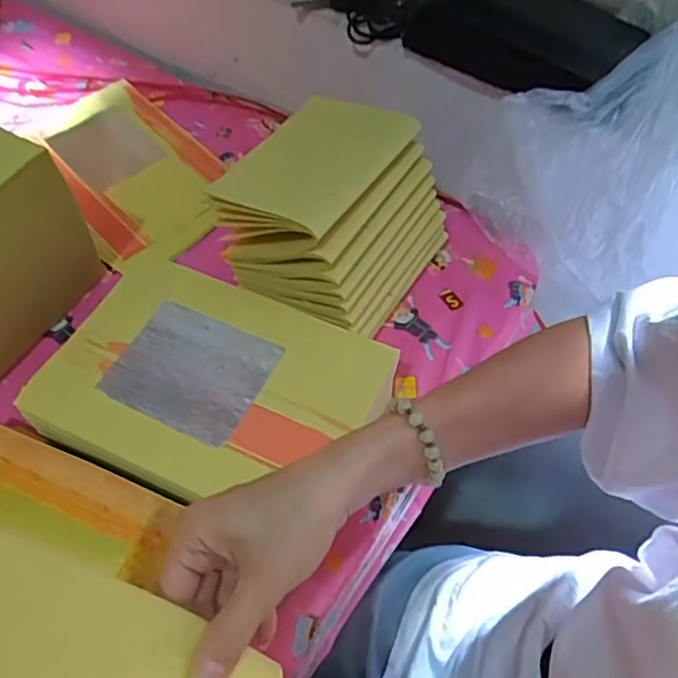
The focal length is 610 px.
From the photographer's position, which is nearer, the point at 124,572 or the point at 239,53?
the point at 124,572

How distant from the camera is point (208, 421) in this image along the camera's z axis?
41.9cm

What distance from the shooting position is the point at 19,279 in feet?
1.59

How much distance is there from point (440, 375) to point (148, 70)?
0.53 metres

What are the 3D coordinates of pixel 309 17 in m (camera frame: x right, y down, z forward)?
(-0.029, -0.310, 0.611)

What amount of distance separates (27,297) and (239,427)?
224mm

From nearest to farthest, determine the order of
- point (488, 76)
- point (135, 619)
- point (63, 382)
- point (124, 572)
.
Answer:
point (135, 619)
point (124, 572)
point (63, 382)
point (488, 76)

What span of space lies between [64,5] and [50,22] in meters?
0.05

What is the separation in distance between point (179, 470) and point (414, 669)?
0.29m

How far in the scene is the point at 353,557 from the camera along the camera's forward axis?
1.428 feet

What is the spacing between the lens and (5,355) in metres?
0.50

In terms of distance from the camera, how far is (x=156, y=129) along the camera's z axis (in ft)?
2.30

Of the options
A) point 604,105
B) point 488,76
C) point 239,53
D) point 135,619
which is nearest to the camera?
point 135,619

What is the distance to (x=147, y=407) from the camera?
0.42 m

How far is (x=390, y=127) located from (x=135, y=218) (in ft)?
0.88

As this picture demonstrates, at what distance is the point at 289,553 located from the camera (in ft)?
0.95

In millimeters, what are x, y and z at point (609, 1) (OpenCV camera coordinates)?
(241, -300, 568)

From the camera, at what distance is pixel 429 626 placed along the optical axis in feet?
1.76

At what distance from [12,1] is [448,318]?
0.76 meters

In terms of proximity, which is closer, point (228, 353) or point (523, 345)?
point (523, 345)

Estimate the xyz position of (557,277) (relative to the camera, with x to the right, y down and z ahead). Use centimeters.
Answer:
(20.6, -5.7, 58.5)

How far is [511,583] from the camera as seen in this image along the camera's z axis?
55.7 cm

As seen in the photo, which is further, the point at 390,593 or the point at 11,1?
the point at 11,1
